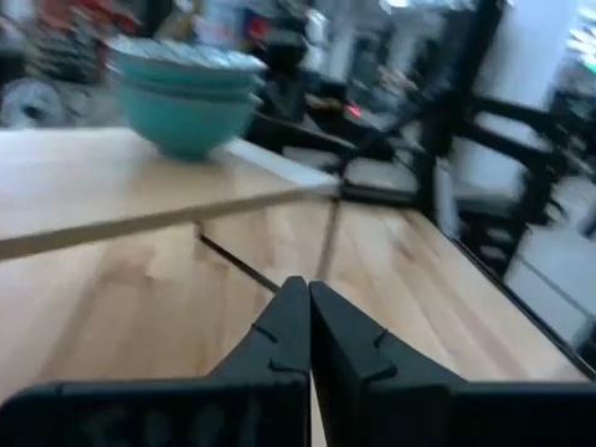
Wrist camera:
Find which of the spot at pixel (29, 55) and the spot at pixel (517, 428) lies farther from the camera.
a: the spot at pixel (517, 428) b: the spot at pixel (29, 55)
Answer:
b: the spot at pixel (29, 55)
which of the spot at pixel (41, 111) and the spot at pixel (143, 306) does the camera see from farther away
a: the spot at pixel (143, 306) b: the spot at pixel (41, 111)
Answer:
b: the spot at pixel (41, 111)
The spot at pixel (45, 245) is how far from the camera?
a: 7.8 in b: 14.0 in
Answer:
a: 7.8 in
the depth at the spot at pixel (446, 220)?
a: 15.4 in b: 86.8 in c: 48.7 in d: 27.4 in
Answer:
d: 27.4 in
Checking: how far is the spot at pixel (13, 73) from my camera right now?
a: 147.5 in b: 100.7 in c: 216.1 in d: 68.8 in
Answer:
b: 100.7 in
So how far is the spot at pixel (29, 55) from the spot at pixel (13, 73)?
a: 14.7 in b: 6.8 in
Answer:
b: 6.8 in
